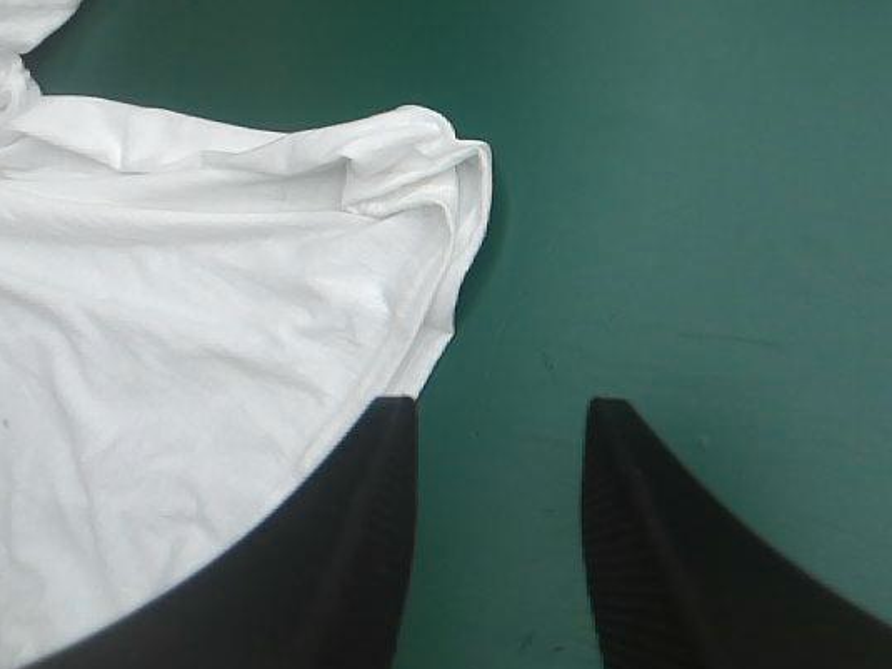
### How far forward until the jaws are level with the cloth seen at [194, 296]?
29.2 centimetres along the approach axis.

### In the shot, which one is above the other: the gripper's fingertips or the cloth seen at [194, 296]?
In the shot, the cloth seen at [194, 296] is above the gripper's fingertips.

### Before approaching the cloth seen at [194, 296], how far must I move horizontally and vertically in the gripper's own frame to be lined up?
Move the gripper 15.7 centimetres left and 10.8 centimetres down.

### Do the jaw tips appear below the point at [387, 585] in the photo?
No.

